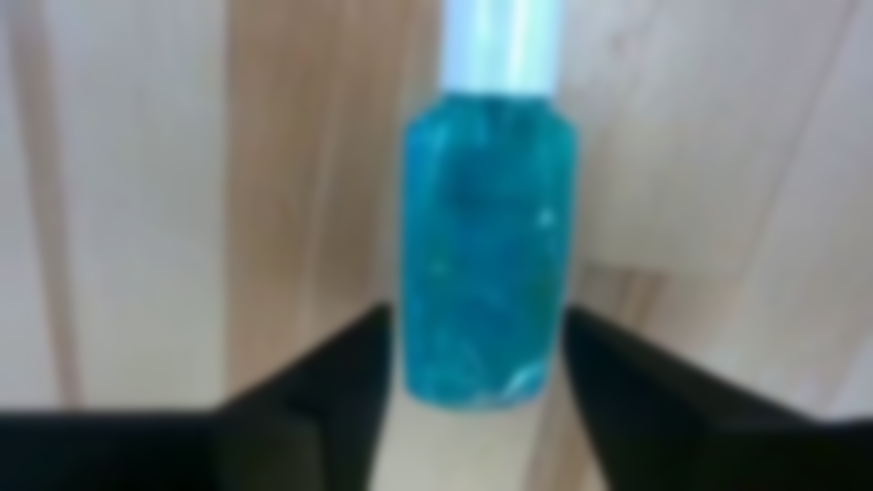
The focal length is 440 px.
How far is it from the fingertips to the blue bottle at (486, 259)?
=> Close to 2.4cm.
